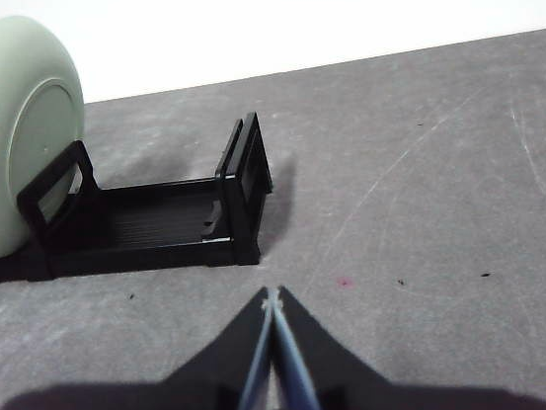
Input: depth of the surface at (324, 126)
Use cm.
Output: Estimated at 53.6 centimetres.
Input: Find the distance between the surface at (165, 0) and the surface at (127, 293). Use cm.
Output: Straight line: 56.3 centimetres.
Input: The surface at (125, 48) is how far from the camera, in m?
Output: 0.774 metres.
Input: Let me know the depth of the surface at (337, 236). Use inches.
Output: Looks like 13.9 inches.
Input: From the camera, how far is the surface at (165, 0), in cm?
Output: About 73.1 centimetres from the camera.
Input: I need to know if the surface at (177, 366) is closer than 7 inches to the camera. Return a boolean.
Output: False
